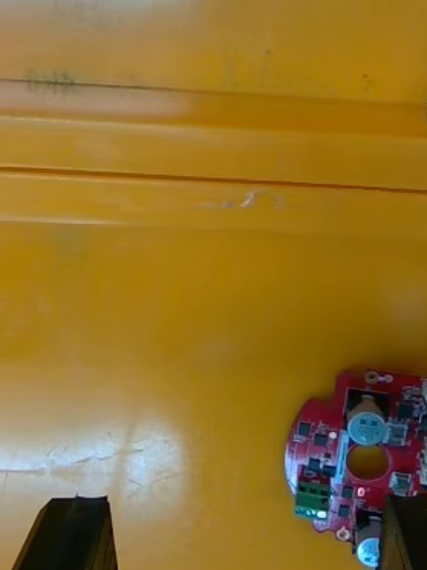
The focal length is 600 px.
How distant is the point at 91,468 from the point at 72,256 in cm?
10.4

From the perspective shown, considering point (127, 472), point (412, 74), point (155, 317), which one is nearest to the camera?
point (412, 74)

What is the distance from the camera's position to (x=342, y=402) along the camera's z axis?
0.264 meters

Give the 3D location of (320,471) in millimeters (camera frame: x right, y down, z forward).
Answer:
(49, 84, 280)

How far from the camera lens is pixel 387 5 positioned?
0.692 feet

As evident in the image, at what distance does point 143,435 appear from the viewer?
0.930ft

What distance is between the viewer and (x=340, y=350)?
0.265 meters

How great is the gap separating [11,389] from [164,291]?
0.083 metres

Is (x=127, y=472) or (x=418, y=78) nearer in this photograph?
(x=418, y=78)

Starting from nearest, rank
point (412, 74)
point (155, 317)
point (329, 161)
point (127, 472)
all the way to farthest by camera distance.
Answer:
1. point (329, 161)
2. point (412, 74)
3. point (155, 317)
4. point (127, 472)

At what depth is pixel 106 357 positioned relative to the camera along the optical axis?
268 millimetres

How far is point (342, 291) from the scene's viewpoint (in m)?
0.254

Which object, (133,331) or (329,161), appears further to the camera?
(133,331)

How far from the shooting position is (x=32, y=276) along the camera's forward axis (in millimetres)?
255

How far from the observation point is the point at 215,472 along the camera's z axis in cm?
29.0

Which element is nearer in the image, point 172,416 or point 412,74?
point 412,74

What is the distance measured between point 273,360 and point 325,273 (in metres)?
0.046

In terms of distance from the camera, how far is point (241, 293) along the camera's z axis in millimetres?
255

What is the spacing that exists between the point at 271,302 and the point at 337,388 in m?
0.049

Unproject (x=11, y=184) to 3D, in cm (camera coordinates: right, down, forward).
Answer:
(-5.7, -2.9, 17.3)

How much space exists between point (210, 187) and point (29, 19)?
106 millimetres

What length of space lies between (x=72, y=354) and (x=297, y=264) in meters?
0.105

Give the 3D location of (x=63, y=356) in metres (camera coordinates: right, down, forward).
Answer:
(-0.065, 0.030, 0.269)
